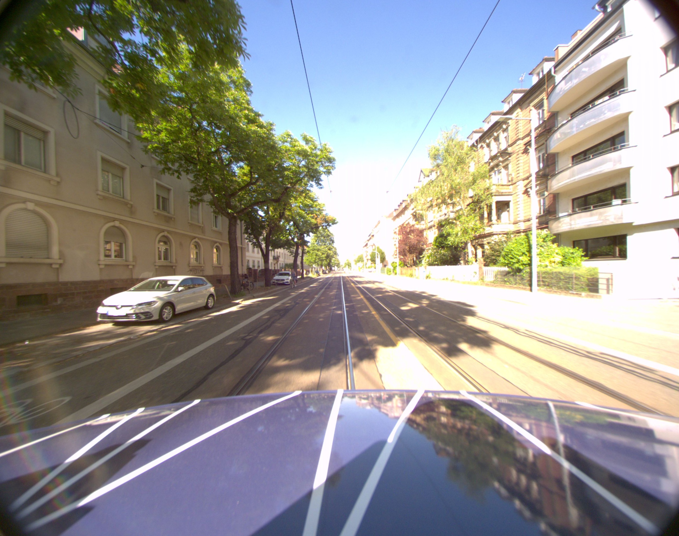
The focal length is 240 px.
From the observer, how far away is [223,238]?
831 inches

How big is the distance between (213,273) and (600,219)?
25.8 m

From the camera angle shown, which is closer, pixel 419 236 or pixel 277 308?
pixel 277 308

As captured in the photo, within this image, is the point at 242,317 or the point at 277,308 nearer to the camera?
the point at 242,317

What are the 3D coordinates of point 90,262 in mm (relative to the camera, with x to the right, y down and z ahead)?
(-10398, -337, 9909)

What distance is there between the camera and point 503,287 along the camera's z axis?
569 inches

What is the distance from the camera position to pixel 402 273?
124 ft

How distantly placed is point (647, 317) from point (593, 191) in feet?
39.2

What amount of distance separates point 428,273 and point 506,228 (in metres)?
8.42

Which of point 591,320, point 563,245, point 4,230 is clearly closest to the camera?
point 591,320

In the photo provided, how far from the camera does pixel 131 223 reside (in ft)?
38.7

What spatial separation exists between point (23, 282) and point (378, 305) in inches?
487

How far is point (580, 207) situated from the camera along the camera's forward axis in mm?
16663

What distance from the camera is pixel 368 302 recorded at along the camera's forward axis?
37.6 feet

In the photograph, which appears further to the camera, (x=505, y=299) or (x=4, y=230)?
(x=505, y=299)

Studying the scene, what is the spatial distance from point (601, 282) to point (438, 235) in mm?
25282

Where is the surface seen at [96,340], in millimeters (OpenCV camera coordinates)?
(-6284, 1795, 6120)

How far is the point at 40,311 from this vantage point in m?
8.19

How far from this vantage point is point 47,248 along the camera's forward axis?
27.9 feet

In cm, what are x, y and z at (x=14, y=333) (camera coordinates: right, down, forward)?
(-905, 174, 660)

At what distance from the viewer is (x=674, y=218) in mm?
10863

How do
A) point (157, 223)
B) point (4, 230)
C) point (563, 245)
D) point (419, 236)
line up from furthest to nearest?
point (419, 236), point (563, 245), point (157, 223), point (4, 230)

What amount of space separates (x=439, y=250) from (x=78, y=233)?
1242 inches
